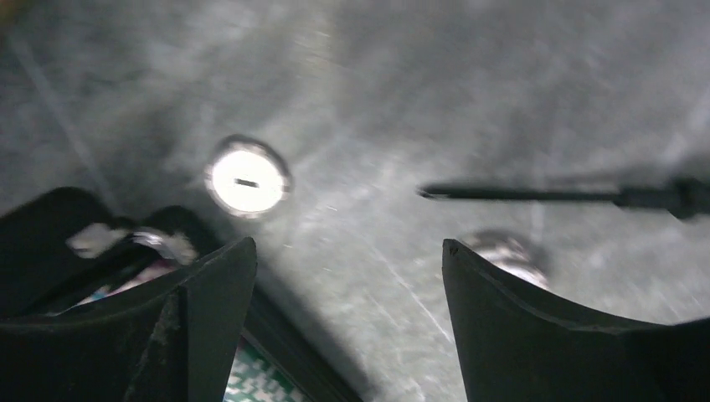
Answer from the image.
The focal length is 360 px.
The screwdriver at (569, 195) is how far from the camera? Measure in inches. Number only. 6.0
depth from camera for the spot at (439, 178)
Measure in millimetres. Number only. 166
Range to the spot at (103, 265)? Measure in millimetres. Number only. 176
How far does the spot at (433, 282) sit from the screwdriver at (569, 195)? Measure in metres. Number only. 0.082
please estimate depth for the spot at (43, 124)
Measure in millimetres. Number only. 188
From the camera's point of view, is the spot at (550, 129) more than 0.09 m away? Yes
